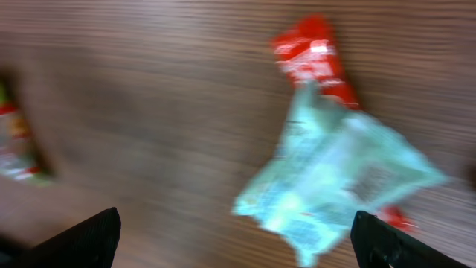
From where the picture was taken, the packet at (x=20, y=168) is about 11 inches away.
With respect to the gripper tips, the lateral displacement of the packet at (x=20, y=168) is 10 inches left.
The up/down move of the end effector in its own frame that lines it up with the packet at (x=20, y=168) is 3 inches down.
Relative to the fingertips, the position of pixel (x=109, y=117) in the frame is higher.
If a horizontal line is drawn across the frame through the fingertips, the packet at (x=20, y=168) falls above it.
